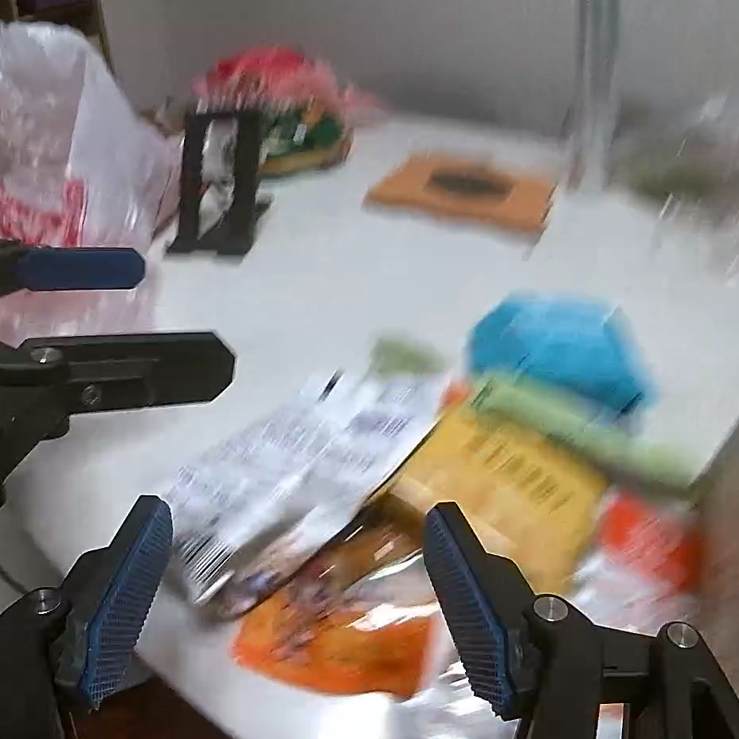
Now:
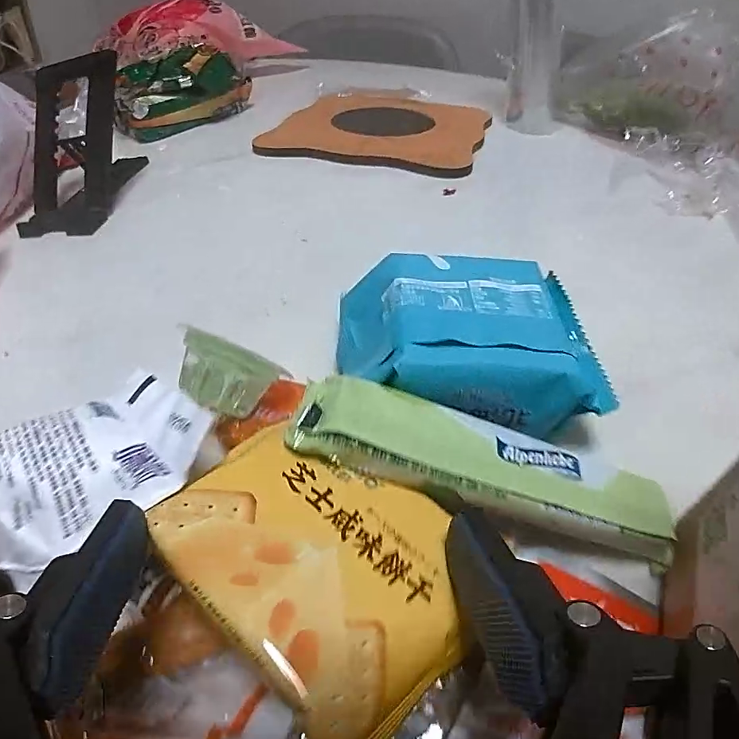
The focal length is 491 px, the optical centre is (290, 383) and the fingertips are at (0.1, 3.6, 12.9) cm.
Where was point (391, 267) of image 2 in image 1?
[514, 302]
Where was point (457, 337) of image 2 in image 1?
[565, 350]
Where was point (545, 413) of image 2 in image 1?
[617, 401]
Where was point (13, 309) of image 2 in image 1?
[183, 315]
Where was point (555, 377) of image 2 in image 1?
[625, 378]
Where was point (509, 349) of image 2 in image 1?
[597, 359]
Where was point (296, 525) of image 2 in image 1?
[488, 472]
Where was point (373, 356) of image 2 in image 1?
[508, 362]
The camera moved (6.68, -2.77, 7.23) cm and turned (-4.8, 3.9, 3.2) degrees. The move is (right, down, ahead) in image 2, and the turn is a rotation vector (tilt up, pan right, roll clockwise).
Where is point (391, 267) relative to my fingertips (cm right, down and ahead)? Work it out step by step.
Same point in image 1: (514, 302)
Lens distortion: too large to triangulate
Depth by eye ≈ 18.7 cm
Right of the camera ≈ 4.0 cm
Down from the camera ≈ -4.6 cm
From the fingertips = (right, down, depth) - fingertips = (4.0, -4.6, 18.7) - (0.1, 3.6, 12.9) = (3.9, -8.2, 5.8) cm
Between the fingers? no
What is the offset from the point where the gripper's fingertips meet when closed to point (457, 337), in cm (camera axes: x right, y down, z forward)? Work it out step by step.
Same point in image 1: (565, 350)
Lens distortion: too large to triangulate
Depth by eye ≈ 15.4 cm
Right of the camera ≈ 5.5 cm
Down from the camera ≈ -1.5 cm
From the fingertips = (right, down, depth) - fingertips = (5.5, -1.5, 15.4) - (0.1, 3.6, 12.9) = (5.4, -5.1, 2.5) cm
Between the fingers? no
